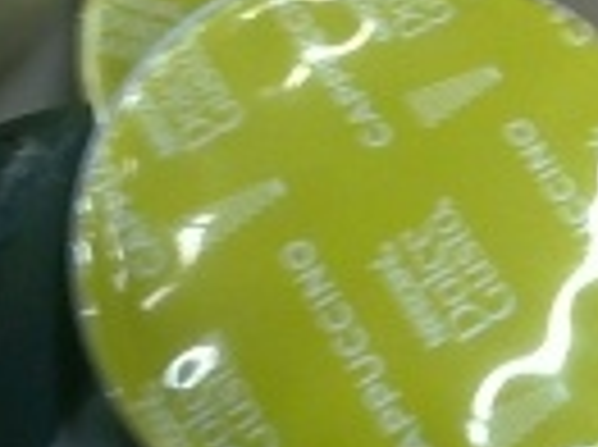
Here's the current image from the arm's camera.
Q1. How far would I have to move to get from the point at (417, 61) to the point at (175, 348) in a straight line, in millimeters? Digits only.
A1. 33

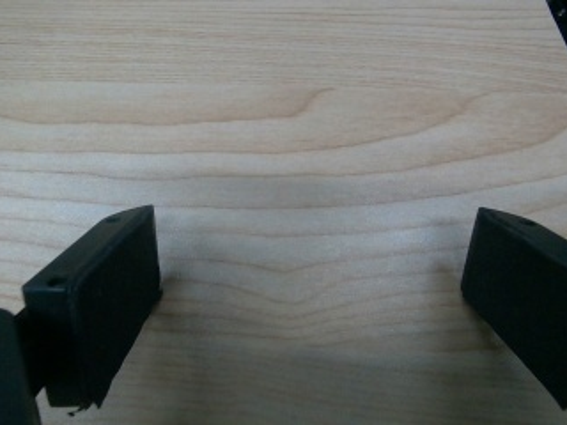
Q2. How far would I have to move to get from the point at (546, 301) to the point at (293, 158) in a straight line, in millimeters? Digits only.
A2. 75

